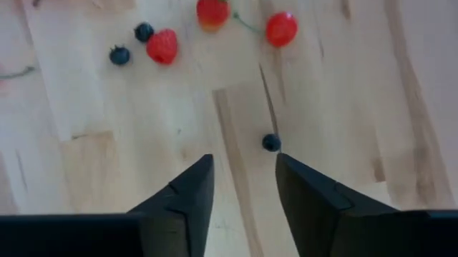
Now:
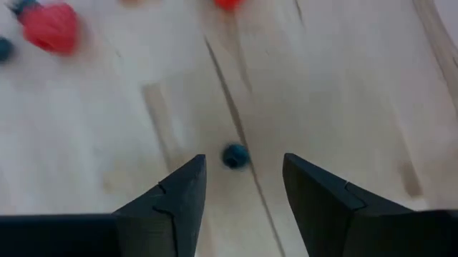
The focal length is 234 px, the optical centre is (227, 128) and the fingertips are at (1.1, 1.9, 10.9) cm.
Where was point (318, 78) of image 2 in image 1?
[328, 97]
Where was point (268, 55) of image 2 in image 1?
[298, 78]
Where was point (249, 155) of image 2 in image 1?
[280, 143]
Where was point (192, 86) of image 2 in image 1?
[246, 93]
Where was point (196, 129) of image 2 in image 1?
[246, 122]
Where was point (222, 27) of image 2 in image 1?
[271, 57]
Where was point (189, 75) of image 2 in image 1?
[245, 86]
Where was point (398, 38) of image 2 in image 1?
[383, 75]
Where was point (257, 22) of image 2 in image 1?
[294, 55]
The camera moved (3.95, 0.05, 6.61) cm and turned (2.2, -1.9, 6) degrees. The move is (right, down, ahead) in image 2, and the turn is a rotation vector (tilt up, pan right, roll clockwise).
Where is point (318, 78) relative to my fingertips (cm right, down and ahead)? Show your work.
In image 1: (328, 97)
Lens distortion: small
Corrected for the turn = (328, 97) rotated by (-2.2, 1.9, -6) degrees = (333, 95)
Shift in y = 95 - 78 = 17 px
Pixels from centre = 95 - 128 = -33 px
Depth = (focal length * move down - pixels from centre * move ahead) / shift = (234 * 0.05 - (-33) * 6.61) / 17 = (11.7 - (-218.13)) / 17 = 229.83 / 17 = 13.5 cm
Right of the camera = (x - centre x) * depth / focal length = (318 - 227) * 13.5 / 234 = 5.2 cm
Down from the camera = (y - centre y) * depth / focal length = (78 - 128) * 13.5 / 234 = -2.9 cm
From the fingertips = (right, down, depth) - fingertips = (5.2, -2.9, 13.5) - (1.1, 1.9, 10.9) = (4.1, -4.8, 2.6) cm
Between the fingers? no
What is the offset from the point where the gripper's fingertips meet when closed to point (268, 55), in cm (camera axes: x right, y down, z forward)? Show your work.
In image 1: (298, 78)
Lens distortion: small
Corrected for the turn = (298, 78) rotated by (-2.2, 1.9, -6) degrees = (301, 79)
Shift in x = 301 - 268 = 33 px
Pixels from centre = 301 - 227 = 74 px
Depth = (focal length * move right - pixels from centre * move ahead) / shift = (234 * 3.95 - 74 * 6.61) / 33 = (924.3 - 489.14) / 33 = 435.16 / 33 = 13.2 cm
Right of the camera = (x - centre x) * depth / focal length = (268 - 227) * 13.2 / 234 = 2.3 cm
Down from the camera = (y - centre y) * depth / focal length = (55 - 128) * 13.2 / 234 = -4.1 cm
From the fingertips = (right, down, depth) - fingertips = (2.3, -4.1, 13.2) - (1.1, 1.9, 10.9) = (1.2, -6.0, 2.3) cm
Between the fingers? no
